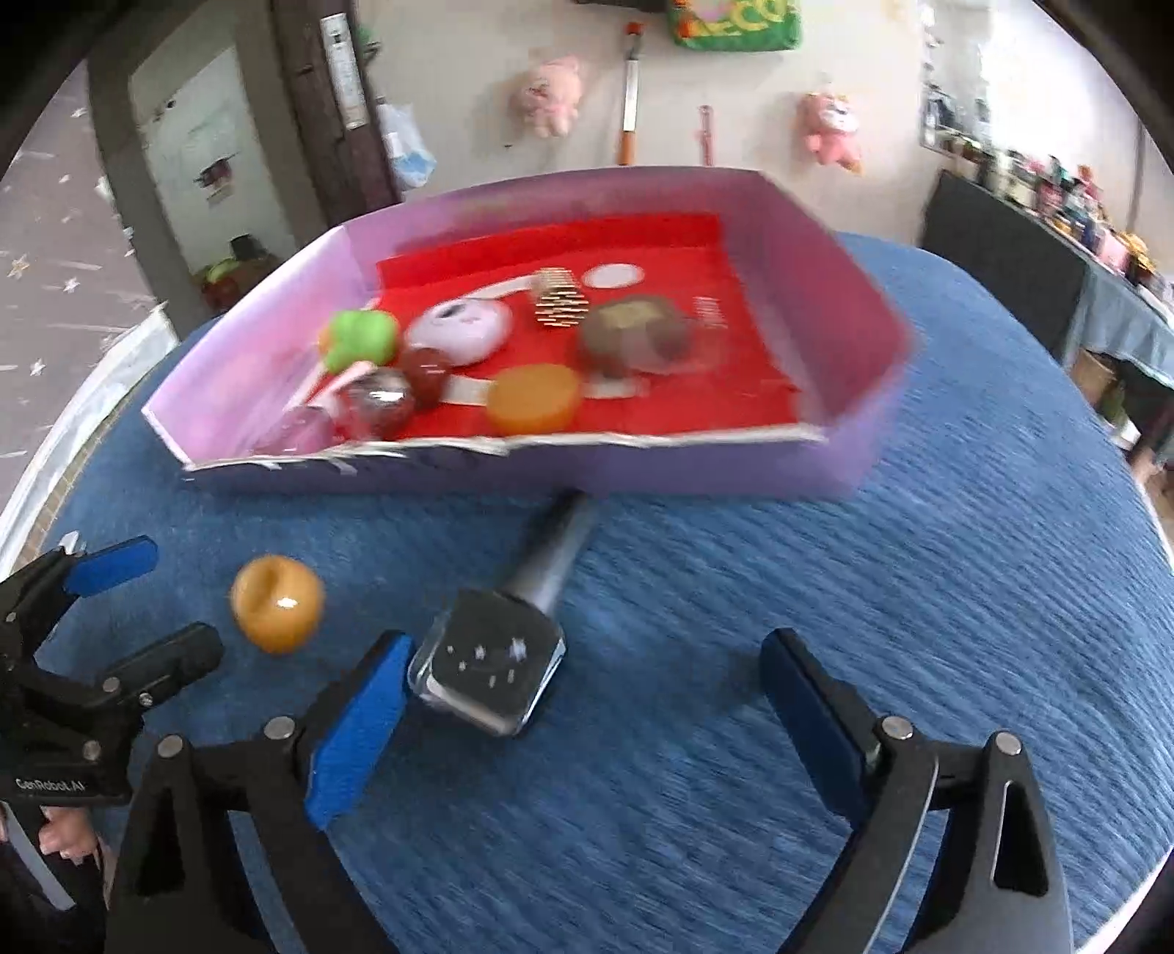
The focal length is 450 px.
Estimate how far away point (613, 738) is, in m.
0.106
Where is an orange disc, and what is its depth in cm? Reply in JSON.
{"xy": [532, 398], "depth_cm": 16.3}
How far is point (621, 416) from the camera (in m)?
0.176
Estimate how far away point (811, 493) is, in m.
0.139
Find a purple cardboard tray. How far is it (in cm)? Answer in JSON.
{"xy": [829, 329], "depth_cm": 14.8}
